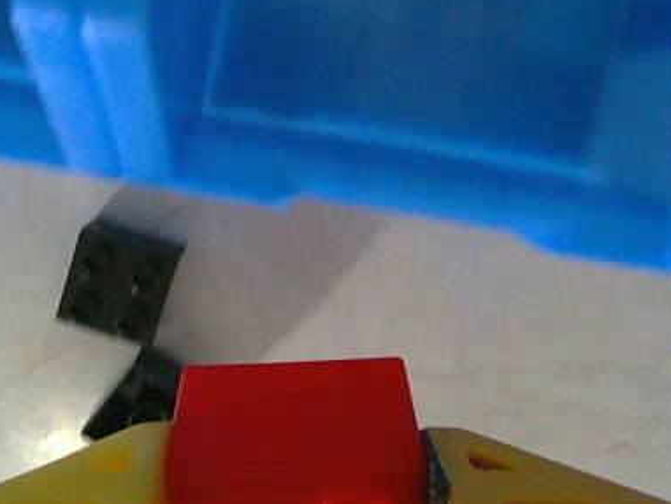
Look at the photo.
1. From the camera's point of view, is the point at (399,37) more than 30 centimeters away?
nope
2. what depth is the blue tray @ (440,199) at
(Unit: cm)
17.7 centimeters
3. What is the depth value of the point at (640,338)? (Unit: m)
0.254 meters
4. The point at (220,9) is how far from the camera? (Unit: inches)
8.2 inches
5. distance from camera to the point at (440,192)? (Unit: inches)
7.0 inches
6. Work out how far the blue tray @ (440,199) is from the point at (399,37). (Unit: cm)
6.9 centimeters
